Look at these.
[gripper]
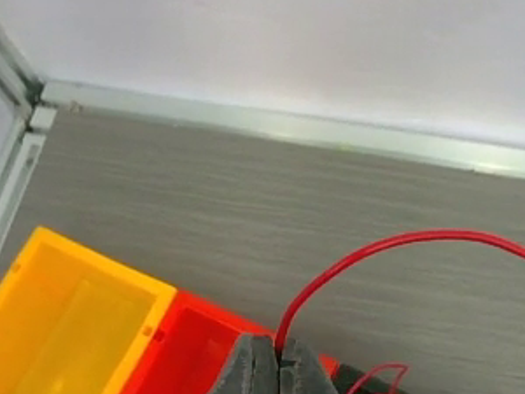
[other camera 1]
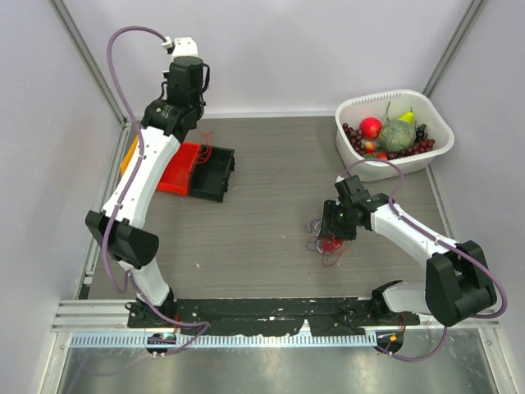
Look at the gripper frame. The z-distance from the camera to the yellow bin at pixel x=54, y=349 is fifty-four centimetres.
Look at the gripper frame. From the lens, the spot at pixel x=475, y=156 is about fifty-seven centimetres away.
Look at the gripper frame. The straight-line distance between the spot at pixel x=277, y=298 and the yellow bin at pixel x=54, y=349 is eighteen centimetres.
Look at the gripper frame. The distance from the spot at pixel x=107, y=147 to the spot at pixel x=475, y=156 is thirty-two centimetres.
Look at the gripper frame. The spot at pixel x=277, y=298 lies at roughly fifty-four centimetres from the camera.
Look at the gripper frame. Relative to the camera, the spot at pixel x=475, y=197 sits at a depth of fifty-five centimetres.
